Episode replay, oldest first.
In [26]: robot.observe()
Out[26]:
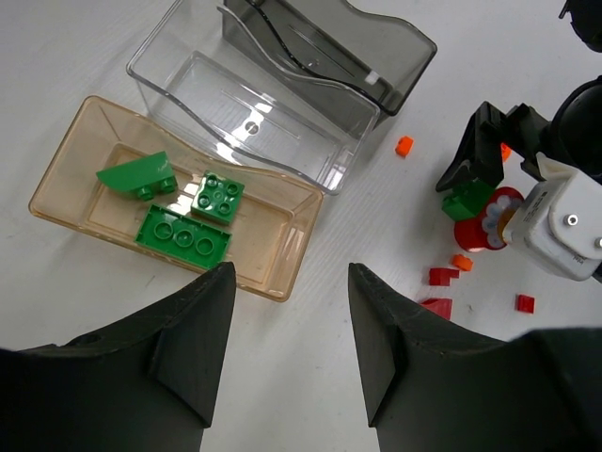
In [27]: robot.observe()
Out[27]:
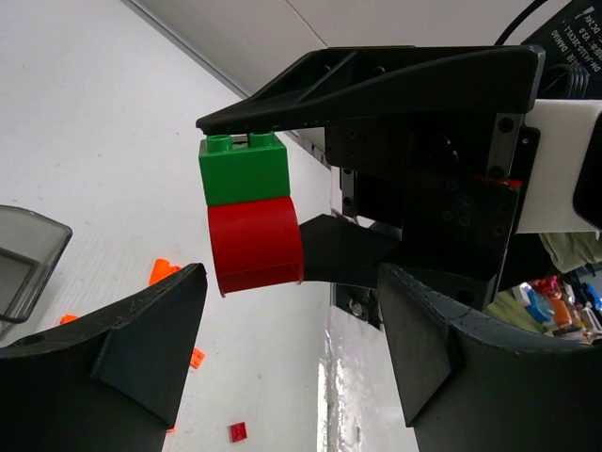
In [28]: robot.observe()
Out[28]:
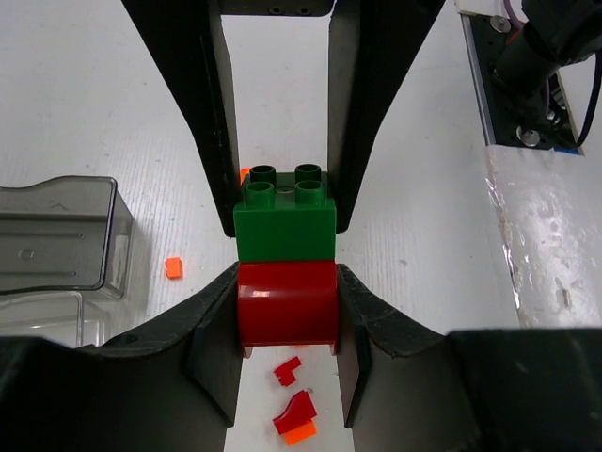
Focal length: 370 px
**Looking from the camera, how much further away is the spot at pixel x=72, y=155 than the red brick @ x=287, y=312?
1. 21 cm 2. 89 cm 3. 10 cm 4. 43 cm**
1

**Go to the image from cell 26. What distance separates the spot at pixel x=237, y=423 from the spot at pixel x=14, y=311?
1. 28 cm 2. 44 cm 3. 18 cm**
3

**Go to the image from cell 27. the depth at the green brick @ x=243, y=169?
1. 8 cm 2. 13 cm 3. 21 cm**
2

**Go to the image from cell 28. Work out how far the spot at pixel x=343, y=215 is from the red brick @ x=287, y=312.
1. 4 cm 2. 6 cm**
1

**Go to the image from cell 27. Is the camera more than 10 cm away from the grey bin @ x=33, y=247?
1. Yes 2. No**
1

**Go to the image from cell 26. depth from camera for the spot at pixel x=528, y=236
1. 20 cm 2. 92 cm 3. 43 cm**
1

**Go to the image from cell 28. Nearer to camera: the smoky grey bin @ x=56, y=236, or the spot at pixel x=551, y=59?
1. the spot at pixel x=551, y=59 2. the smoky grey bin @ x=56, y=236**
2

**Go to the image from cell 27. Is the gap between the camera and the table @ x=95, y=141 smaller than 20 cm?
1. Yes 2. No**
2

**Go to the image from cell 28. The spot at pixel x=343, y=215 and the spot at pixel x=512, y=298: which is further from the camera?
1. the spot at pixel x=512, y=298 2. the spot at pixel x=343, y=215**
1

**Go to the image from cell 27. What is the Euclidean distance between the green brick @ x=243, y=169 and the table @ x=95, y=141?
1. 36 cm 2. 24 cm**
1

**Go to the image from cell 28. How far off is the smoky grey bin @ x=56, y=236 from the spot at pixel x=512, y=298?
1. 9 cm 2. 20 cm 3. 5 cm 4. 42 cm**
4

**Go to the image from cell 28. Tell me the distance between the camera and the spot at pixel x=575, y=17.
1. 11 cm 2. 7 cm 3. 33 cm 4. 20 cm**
3

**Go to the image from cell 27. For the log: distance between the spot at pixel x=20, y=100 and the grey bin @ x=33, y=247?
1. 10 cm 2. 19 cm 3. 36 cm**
2

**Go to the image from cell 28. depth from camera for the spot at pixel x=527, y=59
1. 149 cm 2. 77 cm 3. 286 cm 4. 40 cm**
4

